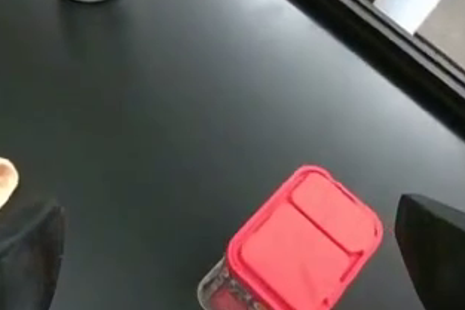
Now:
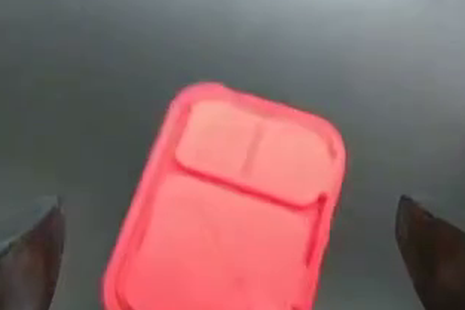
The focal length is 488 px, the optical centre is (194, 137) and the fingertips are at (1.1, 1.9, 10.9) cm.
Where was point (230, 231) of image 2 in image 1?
[307, 245]
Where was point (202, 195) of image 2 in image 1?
[299, 220]
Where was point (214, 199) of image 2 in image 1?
[304, 225]
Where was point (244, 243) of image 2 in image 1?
[312, 254]
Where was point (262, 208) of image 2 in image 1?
[327, 242]
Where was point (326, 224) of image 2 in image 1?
[358, 266]
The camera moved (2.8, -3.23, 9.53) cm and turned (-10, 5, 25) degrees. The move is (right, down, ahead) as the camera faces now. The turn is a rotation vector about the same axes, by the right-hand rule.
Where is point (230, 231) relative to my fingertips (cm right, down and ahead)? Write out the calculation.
Match in image 1: (307, 245)
Lens distortion: small
Without the rotation = (307, 245) rotated by (10, -5, -25) degrees = (279, 113)
Parallax in y = 113 − 231 = -118 px
Pixels from centre = 113 − 137 = -24 px
Depth = (focal length × move down − pixels from centre × move ahead) ÷ parallax = (488 × (-3.23) − (-24) × 9.53) ÷ (-118) = (-1576.24 − (-228.72)) ÷ (-118) = -1347.52 ÷ (-118) = 11.4 cm
Right of the camera = (x − centre x) × depth ÷ focal length = (230 − 194) × 11.4 ÷ 488 = 0.8 cm
Down from the camera = (y − centre y) × depth ÷ focal length = (231 − 137) × 11.4 ÷ 488 = 2.2 cm
Offset = (right, down, depth) − fingertips = (0.8, 2.2, 11.4) − (1.1, 1.9, 10.9) = (-0.3, 0.3, 0.5) cm
Would the fingertips close on that exact spot? yes
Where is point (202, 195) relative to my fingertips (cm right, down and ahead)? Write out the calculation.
Match in image 1: (299, 220)
Lens distortion: small
Without the rotation = (299, 220) rotated by (10, -5, -25) degrees = (262, 94)
Parallax in y = 94 − 195 = -101 px
Pixels from centre = 94 − 137 = -43 px
Depth = (focal length × move down − pixels from centre × move ahead) ÷ parallax = (488 × (-3.23) − (-43) × 9.53) ÷ (-101) = (-1576.24 − (-409.79)) ÷ (-101) = -1166.45 ÷ (-101) = 11.5 cm
Right of the camera = (x − centre x) × depth ÷ focal length = (202 − 194) × 11.5 ÷ 488 = 0.2 cm
Down from the camera = (y − centre y) × depth ÷ focal length = (195 − 137) × 11.5 ÷ 488 = 1.4 cm
Offset = (right, down, depth) − fingertips = (0.2, 1.4, 11.5) − (1.1, 1.9, 10.9) = (-0.9, -0.5, 0.6) cm
Would the fingertips close on that exact spot? maybe
